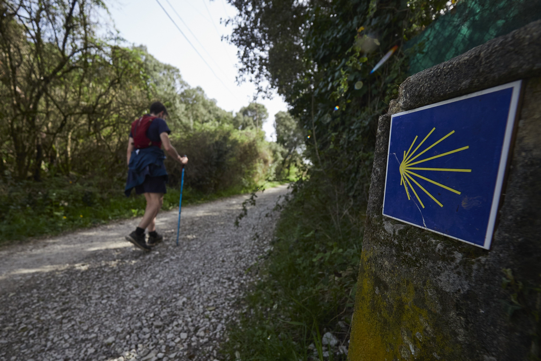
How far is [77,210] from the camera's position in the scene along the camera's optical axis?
570 centimetres

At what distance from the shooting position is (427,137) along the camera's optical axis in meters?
0.90

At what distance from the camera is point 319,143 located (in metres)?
3.98

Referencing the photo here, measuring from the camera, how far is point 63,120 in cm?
651

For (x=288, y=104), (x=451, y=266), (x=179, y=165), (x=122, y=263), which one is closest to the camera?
(x=451, y=266)

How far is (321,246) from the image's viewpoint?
109 inches

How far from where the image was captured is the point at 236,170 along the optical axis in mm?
10906

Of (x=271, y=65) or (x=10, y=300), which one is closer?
(x=10, y=300)

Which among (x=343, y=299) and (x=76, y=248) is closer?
(x=343, y=299)

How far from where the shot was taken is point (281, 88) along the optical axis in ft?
20.3

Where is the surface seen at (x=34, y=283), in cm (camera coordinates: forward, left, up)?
(289, 293, -127)

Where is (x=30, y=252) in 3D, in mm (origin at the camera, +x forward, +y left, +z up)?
(3854, 3980, -1192)

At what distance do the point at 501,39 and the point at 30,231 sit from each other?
686 centimetres

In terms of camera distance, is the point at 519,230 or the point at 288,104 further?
the point at 288,104

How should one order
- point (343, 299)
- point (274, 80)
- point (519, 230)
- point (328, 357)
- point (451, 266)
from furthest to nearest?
point (274, 80) > point (343, 299) > point (328, 357) > point (451, 266) > point (519, 230)

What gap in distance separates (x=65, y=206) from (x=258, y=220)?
15.6ft

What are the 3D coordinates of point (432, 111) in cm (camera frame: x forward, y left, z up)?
(88, -61, 26)

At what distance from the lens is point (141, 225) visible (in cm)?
360

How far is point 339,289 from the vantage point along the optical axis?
1.96 m

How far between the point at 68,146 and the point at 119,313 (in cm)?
720

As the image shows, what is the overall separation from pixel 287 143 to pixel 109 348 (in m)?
4.59

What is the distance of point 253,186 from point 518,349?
1126 cm

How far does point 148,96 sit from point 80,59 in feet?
6.09
